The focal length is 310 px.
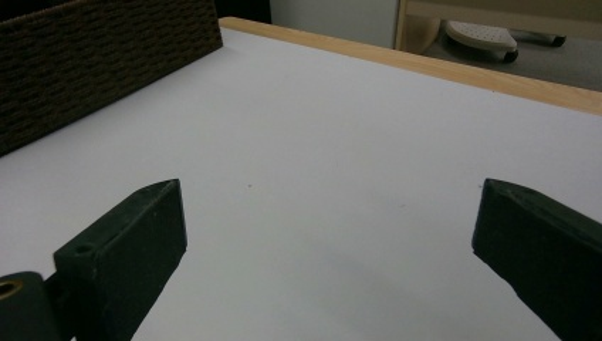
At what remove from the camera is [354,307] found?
0.657ft

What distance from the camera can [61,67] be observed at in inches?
14.40

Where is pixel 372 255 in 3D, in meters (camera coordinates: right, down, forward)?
(0.053, 0.062, 0.226)

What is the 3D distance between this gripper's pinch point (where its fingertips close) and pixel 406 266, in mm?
138

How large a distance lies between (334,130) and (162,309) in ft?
0.76

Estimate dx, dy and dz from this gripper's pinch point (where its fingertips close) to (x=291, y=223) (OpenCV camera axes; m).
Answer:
(-0.016, 0.037, 0.141)

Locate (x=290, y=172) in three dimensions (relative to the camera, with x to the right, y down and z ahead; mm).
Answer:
(-10, 2, 297)

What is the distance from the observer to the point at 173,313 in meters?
0.21

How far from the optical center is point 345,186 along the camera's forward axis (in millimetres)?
278

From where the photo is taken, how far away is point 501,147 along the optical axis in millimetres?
296

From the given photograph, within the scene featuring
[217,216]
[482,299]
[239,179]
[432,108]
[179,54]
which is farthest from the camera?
[179,54]

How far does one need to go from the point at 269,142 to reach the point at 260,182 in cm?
5.9

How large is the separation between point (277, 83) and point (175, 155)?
17.5 cm

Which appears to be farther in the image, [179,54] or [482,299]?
[179,54]

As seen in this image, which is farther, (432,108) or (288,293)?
(432,108)

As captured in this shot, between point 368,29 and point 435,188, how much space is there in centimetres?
138.0

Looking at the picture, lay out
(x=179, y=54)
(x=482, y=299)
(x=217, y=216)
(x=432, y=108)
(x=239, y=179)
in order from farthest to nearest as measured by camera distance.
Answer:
1. (x=179, y=54)
2. (x=432, y=108)
3. (x=239, y=179)
4. (x=217, y=216)
5. (x=482, y=299)

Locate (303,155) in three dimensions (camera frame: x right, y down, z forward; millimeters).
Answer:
(3, -15, 314)

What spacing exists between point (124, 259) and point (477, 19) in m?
1.47

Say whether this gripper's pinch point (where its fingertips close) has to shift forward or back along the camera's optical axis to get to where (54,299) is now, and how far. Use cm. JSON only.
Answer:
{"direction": "back", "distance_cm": 5.5}

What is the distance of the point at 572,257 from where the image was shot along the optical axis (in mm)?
66

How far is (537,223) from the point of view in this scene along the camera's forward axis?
73 mm

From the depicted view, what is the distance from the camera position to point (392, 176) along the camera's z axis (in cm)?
28.1

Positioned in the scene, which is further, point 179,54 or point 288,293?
point 179,54

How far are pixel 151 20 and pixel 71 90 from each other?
0.14 m

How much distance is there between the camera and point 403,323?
19.0 cm

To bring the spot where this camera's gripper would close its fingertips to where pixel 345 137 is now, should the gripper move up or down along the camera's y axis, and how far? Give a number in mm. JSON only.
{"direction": "up", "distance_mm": 42}
